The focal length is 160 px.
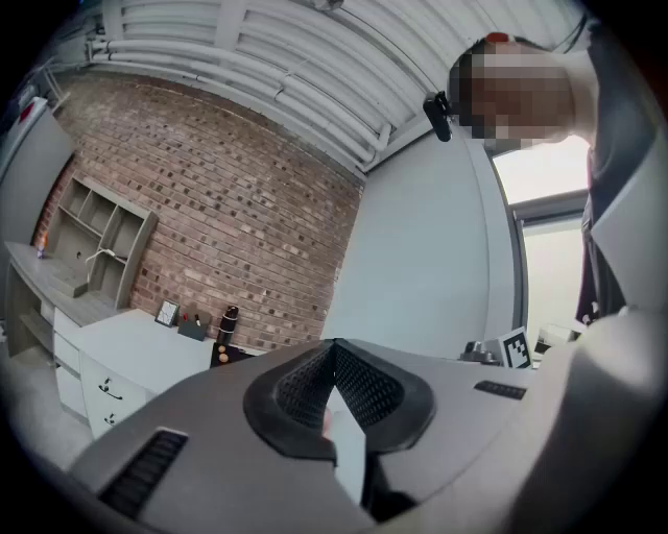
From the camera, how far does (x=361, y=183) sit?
1582mm

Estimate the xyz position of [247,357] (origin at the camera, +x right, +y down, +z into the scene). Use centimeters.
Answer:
(-44.4, 48.0, 70.0)

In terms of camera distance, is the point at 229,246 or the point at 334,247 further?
the point at 334,247

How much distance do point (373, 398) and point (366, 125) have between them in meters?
1.942

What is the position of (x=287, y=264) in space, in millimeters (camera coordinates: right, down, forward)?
(-326, -9, 1108)

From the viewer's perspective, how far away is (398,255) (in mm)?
943

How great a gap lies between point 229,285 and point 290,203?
28.91 inches

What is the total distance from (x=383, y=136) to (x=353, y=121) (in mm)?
357

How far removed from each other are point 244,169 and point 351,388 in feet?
4.461

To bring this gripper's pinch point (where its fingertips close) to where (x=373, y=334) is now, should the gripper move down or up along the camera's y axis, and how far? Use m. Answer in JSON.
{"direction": "down", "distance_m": 0.343}

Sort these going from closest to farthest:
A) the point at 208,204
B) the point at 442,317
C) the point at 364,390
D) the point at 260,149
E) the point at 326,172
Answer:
the point at 364,390, the point at 442,317, the point at 208,204, the point at 260,149, the point at 326,172

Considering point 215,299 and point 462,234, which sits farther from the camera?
point 215,299

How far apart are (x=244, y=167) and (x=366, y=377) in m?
1.372

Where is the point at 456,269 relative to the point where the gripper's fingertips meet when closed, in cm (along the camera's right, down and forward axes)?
(57.1, -3.4, 52.1)

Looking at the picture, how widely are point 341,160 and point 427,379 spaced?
1.805m

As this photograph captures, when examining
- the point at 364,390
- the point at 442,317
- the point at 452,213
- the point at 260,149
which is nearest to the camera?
the point at 364,390

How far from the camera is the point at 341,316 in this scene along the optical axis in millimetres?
1108

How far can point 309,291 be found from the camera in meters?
1.181

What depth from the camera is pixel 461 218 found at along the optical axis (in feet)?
2.241

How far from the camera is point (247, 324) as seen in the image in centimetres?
93.3

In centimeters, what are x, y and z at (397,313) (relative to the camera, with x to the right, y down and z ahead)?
(34.4, 25.8, 79.5)

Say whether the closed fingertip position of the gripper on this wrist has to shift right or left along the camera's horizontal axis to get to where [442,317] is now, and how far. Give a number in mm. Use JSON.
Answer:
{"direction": "right", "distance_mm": 478}

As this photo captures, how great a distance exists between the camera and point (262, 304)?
0.997m

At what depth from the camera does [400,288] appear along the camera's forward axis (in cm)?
84.3

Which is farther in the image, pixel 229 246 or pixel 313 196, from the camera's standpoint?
pixel 313 196

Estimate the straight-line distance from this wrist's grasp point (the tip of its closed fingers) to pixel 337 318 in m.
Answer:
1.075

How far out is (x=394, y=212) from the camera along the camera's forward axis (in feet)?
3.670
